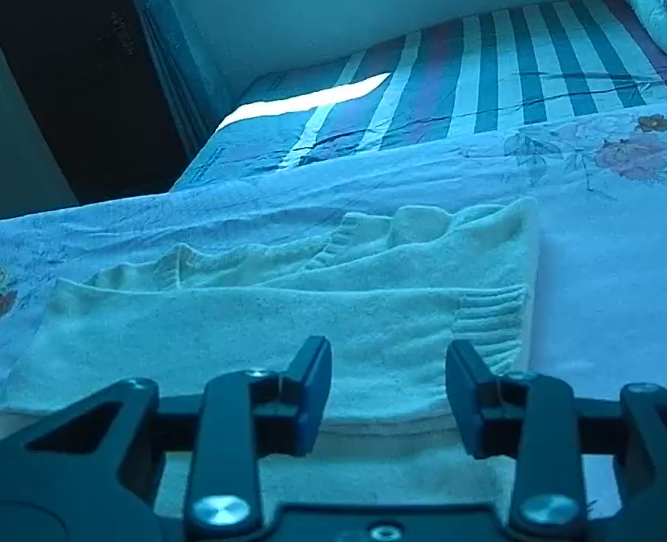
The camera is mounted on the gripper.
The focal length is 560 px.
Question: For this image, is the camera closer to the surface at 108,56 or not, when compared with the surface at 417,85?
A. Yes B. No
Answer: B.

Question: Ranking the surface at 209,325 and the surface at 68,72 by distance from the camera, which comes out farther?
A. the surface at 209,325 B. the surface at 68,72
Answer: B.

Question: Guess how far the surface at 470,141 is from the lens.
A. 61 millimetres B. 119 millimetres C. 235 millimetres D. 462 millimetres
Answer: D.

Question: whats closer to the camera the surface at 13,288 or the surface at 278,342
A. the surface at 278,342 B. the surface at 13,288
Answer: A.

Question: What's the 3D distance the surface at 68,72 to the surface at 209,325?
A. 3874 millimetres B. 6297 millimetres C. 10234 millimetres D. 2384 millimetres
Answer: D.

